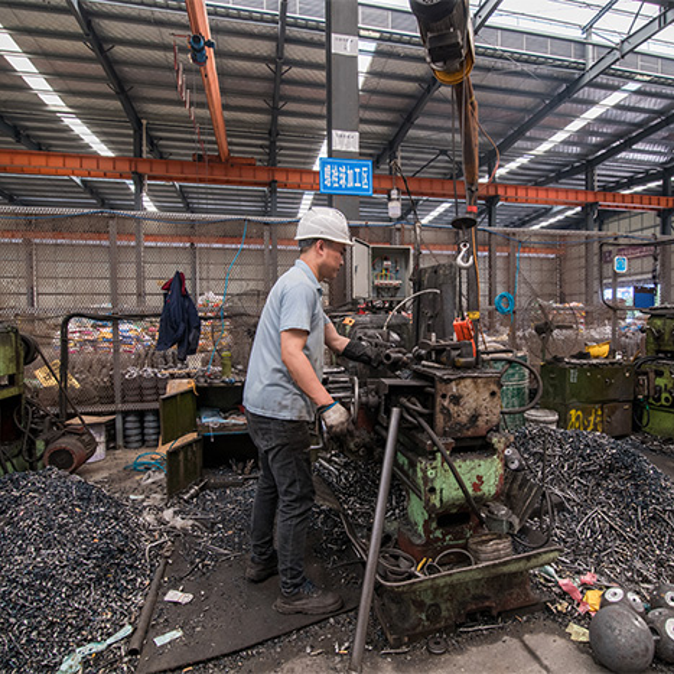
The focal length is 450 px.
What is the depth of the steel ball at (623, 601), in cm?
208.5
